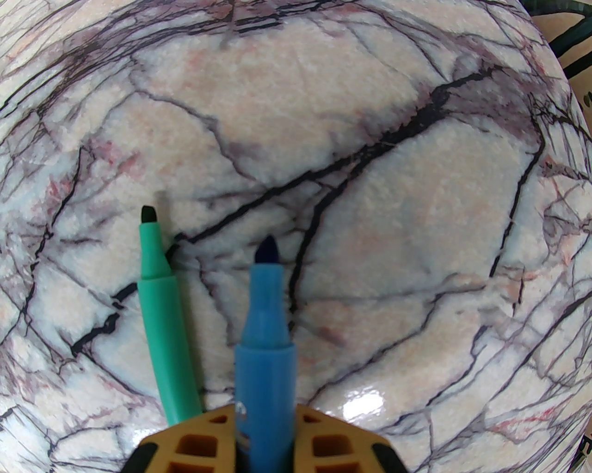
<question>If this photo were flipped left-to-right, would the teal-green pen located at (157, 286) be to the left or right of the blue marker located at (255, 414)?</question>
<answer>right</answer>
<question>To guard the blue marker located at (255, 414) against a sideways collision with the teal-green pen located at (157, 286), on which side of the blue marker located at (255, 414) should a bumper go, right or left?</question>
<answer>left</answer>
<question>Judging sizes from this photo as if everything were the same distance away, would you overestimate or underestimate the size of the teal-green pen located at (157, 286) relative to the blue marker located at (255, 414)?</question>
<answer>underestimate</answer>
